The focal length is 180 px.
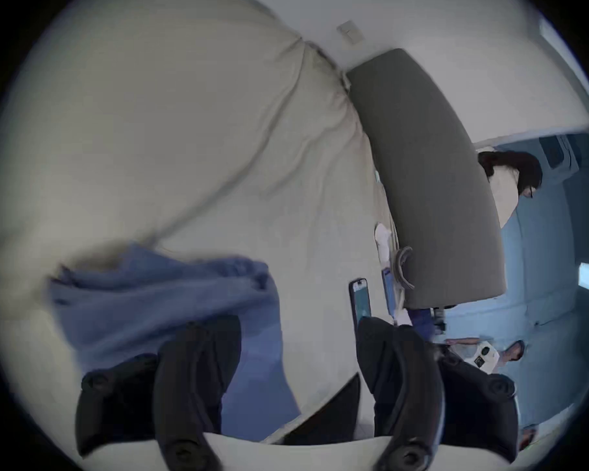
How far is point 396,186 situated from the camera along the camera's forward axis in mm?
765

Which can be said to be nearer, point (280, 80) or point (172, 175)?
point (172, 175)

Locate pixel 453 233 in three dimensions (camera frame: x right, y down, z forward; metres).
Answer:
(0.651, -0.012, 0.568)

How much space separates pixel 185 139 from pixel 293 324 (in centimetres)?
27.7

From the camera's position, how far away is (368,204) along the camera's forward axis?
1.698 ft

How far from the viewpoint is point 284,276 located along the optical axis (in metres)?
0.25

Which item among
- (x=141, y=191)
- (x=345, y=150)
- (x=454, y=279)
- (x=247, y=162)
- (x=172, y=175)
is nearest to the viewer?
(x=141, y=191)

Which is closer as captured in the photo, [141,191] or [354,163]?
[141,191]

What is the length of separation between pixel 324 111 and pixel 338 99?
0.20 m

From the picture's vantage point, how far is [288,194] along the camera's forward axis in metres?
0.28

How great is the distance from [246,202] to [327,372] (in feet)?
1.08

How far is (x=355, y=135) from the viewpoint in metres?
0.56

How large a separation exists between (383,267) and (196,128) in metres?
0.60

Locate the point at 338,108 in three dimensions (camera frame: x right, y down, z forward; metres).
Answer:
(0.142, -0.420, 0.501)

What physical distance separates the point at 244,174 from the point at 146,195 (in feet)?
0.40

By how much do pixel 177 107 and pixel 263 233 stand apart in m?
0.20

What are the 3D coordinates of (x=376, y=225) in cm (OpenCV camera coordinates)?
(25.6, -3.1, 54.0)

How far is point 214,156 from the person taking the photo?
0.625 feet

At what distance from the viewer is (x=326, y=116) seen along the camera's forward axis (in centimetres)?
41.8

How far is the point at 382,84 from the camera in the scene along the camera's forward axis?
79.1 centimetres

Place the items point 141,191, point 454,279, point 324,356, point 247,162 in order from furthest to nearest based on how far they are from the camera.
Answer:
point 454,279
point 324,356
point 247,162
point 141,191

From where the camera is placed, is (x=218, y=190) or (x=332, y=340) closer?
(x=218, y=190)

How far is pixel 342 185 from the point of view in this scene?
0.41 metres
